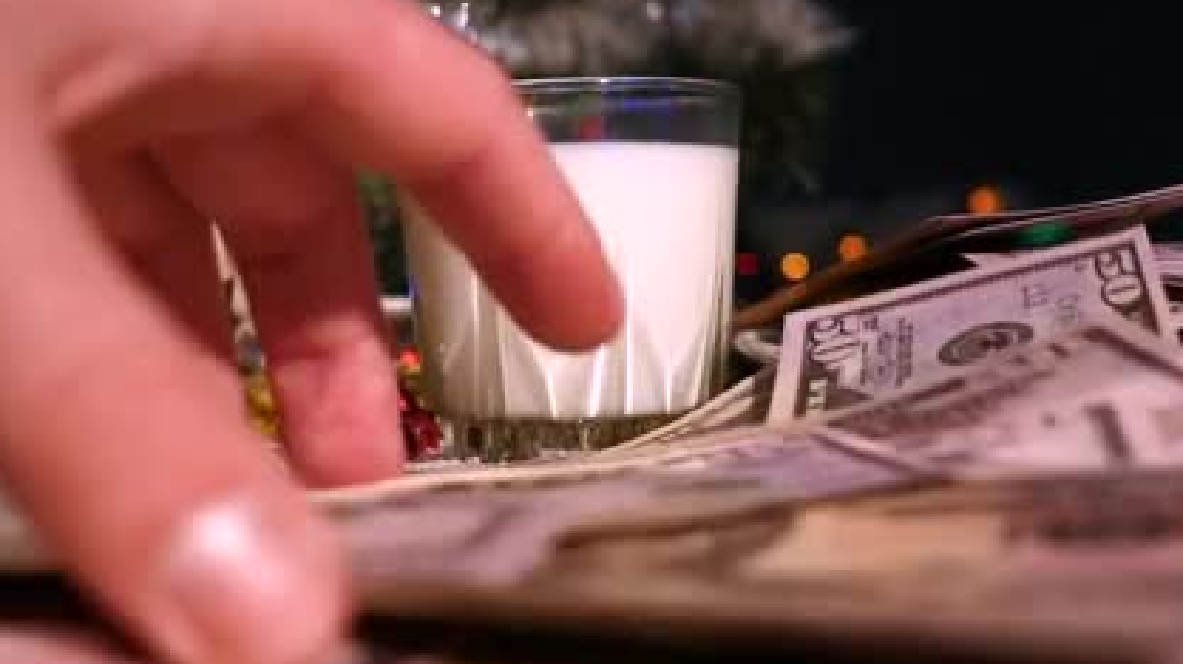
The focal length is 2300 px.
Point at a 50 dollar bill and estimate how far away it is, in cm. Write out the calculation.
Location: (963, 322)
Endpoints: (775, 378), (1156, 268)
Apparent span = sqrt((1156 - 775)^2 + (378 - 268)^2) = 397 px
Physical span ≈ 9.9 cm
Depth = focal length * physical span / apparent span = 2300 * 9.9 / 397 = 57.4 cm
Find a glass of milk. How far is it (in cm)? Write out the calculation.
Location: (651, 253)
Endpoints: (486, 458), (713, 83)
Apparent span = sqrt((713 - 486)^2 + (458 - 83)^2) = 438 px
Physical span ≈ 11.9 cm
Depth = focal length * physical span / apparent span = 2300 * 11.9 / 438 = 62.5 cm
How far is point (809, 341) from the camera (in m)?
0.591
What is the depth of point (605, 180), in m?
0.618
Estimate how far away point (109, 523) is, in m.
0.379
